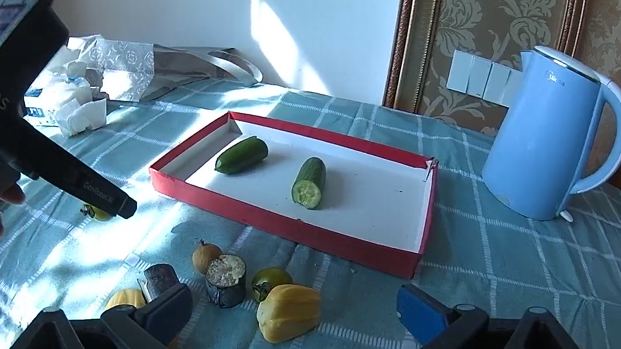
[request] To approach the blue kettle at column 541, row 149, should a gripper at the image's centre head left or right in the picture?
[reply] right
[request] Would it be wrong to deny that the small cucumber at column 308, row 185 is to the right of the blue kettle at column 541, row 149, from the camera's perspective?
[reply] no
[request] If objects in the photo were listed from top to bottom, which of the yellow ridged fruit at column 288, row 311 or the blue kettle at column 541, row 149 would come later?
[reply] the yellow ridged fruit
